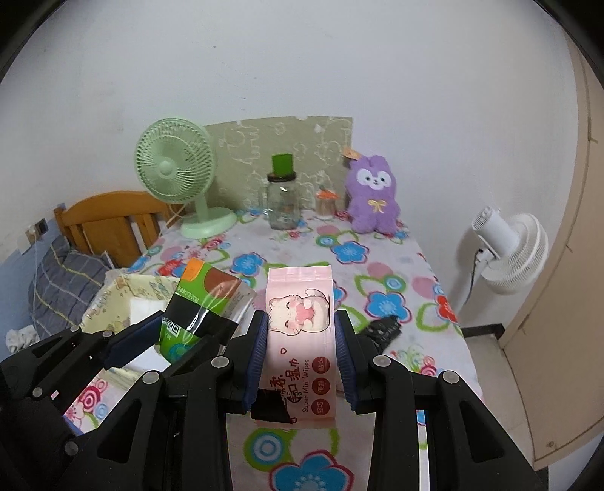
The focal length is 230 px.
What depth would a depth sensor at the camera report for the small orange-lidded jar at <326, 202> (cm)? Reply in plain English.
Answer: The camera is 59.9 cm from the small orange-lidded jar at <326, 202>.
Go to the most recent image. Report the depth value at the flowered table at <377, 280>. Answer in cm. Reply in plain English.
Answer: Roughly 41.9 cm.
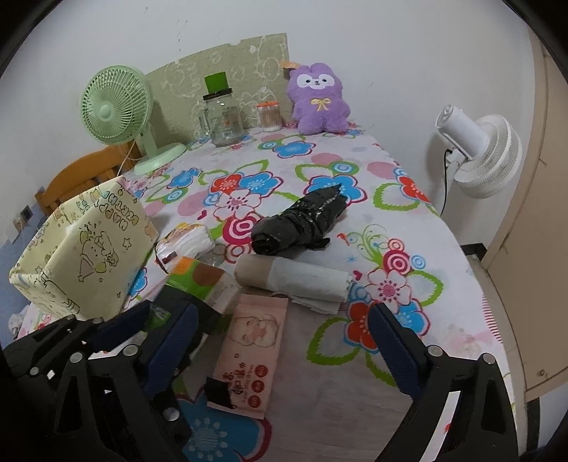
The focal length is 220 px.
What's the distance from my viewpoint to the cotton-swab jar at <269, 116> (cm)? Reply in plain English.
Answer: Estimated at 48.4 cm.
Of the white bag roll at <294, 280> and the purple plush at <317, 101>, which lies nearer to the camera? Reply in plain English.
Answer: The nearer one is the white bag roll.
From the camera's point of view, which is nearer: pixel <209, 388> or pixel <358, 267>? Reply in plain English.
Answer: Pixel <209, 388> sits closer.
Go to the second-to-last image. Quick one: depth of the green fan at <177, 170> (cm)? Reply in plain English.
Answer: It's 43.2 cm away.
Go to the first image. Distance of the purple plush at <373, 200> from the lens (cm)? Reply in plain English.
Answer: Approximately 53.8 cm.
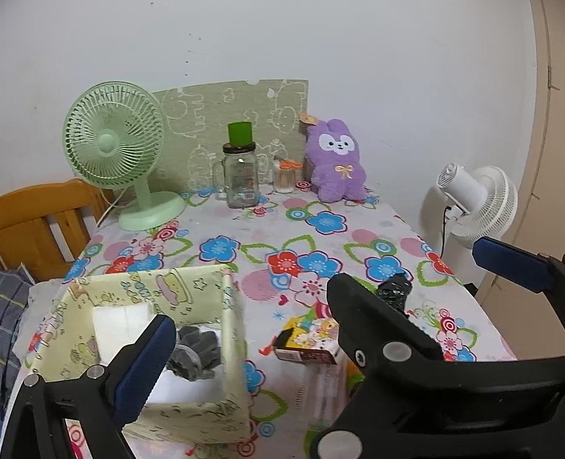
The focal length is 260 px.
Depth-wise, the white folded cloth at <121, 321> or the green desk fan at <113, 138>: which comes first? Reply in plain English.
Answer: The white folded cloth is in front.
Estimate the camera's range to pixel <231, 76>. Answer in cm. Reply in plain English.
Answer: Close to 55.2 cm.
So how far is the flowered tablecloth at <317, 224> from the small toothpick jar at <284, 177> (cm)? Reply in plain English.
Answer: Best guess: 17.3 cm.
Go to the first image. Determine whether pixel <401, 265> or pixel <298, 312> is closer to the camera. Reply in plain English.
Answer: Looks like pixel <298, 312>.
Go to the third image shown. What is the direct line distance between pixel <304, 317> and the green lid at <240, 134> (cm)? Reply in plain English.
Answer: That's roughly 38.1 cm.
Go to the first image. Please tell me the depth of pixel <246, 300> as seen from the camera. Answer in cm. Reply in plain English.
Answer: Maybe 14.4 cm.
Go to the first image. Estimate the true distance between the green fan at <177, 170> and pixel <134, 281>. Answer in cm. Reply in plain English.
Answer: Straight line: 26.8 cm.
